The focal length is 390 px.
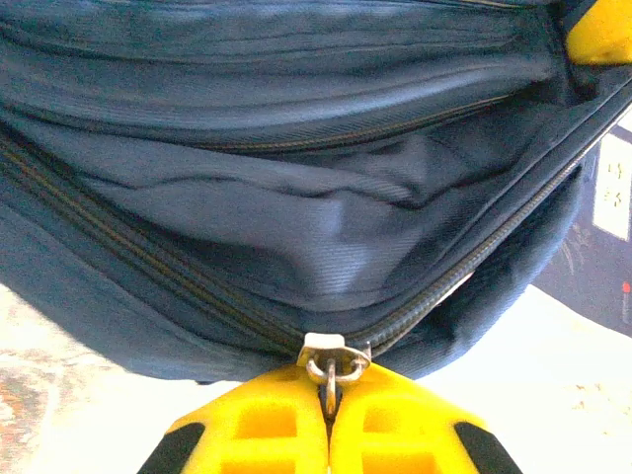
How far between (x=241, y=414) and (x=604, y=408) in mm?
307

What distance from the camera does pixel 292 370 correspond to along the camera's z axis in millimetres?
83

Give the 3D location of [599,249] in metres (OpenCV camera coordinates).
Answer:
(0.210, 0.009, 0.288)

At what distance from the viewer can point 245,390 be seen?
74mm

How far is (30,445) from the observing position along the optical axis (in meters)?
0.130

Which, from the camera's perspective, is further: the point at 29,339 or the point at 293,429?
the point at 29,339

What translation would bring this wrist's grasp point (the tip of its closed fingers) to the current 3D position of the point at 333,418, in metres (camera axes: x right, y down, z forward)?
(0.001, -0.004, -0.028)

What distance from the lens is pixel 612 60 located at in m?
0.166

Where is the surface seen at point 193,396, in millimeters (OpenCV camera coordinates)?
(-52, 64, 156)

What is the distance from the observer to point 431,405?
0.068m

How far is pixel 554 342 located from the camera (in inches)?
10.32

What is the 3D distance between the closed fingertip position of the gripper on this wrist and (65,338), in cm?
10.7

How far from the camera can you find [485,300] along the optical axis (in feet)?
0.463

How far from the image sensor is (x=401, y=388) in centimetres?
7.4

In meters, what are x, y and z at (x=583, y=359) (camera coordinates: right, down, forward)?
(0.186, 0.087, 0.272)

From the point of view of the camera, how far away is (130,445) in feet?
0.469

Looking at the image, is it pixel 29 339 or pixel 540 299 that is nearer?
pixel 29 339

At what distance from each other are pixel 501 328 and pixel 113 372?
21.6cm

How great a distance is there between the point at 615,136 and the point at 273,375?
0.380m

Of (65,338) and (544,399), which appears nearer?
(65,338)

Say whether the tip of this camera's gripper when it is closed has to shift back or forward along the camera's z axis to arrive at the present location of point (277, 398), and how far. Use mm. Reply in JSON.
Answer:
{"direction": "back", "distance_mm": 21}

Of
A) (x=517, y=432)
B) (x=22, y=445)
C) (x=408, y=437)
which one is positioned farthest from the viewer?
(x=517, y=432)

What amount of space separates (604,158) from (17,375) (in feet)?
1.328

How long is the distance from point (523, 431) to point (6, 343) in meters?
0.264

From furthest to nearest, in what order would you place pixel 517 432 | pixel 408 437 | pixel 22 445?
pixel 517 432 > pixel 22 445 > pixel 408 437

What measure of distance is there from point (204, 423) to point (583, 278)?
11.62 inches

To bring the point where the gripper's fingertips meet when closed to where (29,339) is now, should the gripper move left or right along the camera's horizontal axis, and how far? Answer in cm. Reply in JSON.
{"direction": "left", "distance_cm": 10.5}
